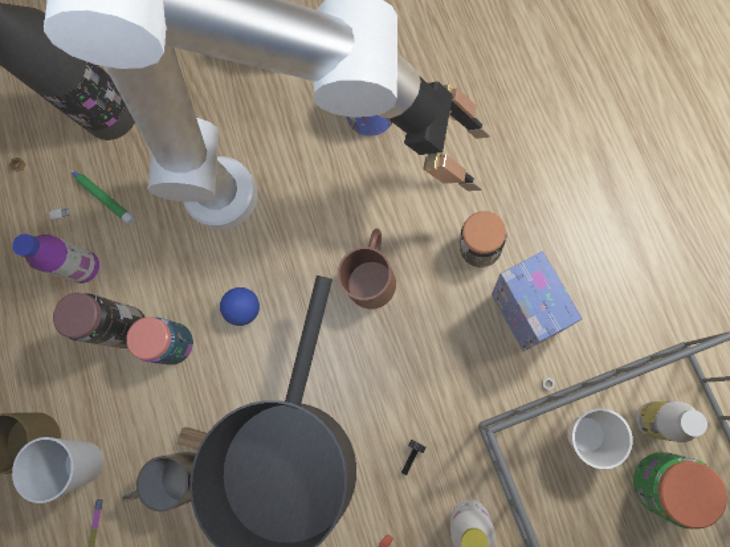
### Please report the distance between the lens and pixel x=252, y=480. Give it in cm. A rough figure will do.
Depth: 95 cm.

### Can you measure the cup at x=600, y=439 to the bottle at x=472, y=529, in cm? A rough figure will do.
26 cm or so.

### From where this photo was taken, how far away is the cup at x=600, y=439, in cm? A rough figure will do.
Close to 90 cm.

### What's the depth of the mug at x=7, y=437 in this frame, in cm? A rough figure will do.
Somewhere near 100 cm.

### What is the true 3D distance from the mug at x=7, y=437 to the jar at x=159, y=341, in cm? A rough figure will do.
Around 30 cm, point to point.

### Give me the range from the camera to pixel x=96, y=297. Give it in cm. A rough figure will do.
Pixel x=96, y=297 sits about 90 cm away.

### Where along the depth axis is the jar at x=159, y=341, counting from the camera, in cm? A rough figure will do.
Roughly 91 cm.

